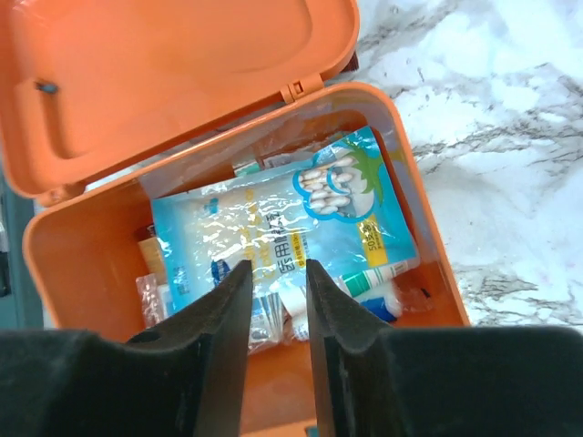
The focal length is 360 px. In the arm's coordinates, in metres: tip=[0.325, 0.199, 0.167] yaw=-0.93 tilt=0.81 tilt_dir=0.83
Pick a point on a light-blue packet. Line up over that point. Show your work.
Light-blue packet: at (326, 208)
Spot straight below the gripper: (311, 238)
Offset right in the image ~ 0.009 m
Offset up in the image ~ 0.019 m
Image right, in the arm's axes = (cos(yaw), sin(yaw)) = (cos(-0.93), sin(-0.93)) = (0.598, -0.802)
Image up, in the arm's axes = (-sin(yaw), cos(yaw)) = (0.802, 0.598)
Move = offset right * image right + offset up * image up = 0.009 * (0.598, -0.802) + 0.019 * (0.802, 0.598) = (0.021, 0.004) m
Goal = tip + move = (0.325, 0.199) + (0.021, 0.004) = (0.346, 0.203) m
Distance to move = sqrt(0.021**2 + 0.004**2) = 0.021 m
Lined up to begin with (within 0.02 m)? 0.021 >= 0.02, so no
